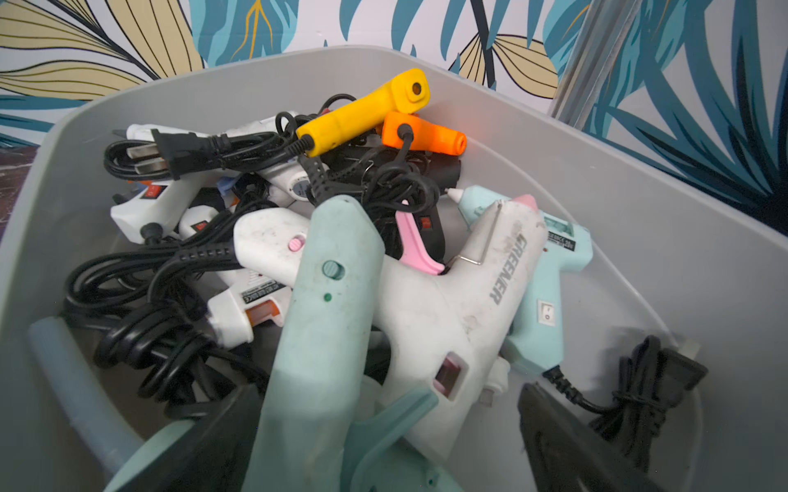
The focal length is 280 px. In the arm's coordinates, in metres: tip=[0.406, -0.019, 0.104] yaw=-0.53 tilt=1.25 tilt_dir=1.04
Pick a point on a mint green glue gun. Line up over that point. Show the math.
Mint green glue gun: pixel (328, 297)
Where the gripper would land: (388, 414)
Error right in the picture ≈ -0.022 m
Error up in the picture ≈ 0.026 m
Picture right, in the arm's axes = (cos(yaw), sin(yaw)) = (cos(-0.53), sin(-0.53)) = (0.863, -0.506)
Picture up, in the arm's axes = (-sin(yaw), cos(yaw)) = (0.506, 0.863)
Move = error right × picture right + error up × picture up = -0.022 × (0.863, -0.506) + 0.026 × (0.506, 0.863) = (-0.006, 0.034) m
New position = tip + move = (0.406, -0.019) + (-0.006, 0.034) = (0.400, 0.015) m
Distance to move = √((-0.006)² + 0.034²) = 0.035 m
Lined up already (within 0.02 m)? 0.035 ≥ 0.02, so no
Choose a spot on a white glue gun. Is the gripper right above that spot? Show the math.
White glue gun: pixel (426, 306)
Where the gripper would land: (388, 414)
Error right in the picture ≈ 0.018 m
Error up in the picture ≈ 0.046 m
Picture right, in the arm's axes = (cos(yaw), sin(yaw)) = (cos(-0.53), sin(-0.53)) = (0.863, -0.506)
Picture up, in the arm's axes = (-sin(yaw), cos(yaw)) = (0.506, 0.863)
Move = error right × picture right + error up × picture up = 0.018 × (0.863, -0.506) + 0.046 × (0.506, 0.863) = (0.039, 0.031) m
New position = tip + move = (0.406, -0.019) + (0.039, 0.031) = (0.445, 0.012) m
Distance to move = √(0.039² + 0.031²) = 0.050 m
Lined up (within 0.02 m)? 0.050 ≥ 0.02, so no
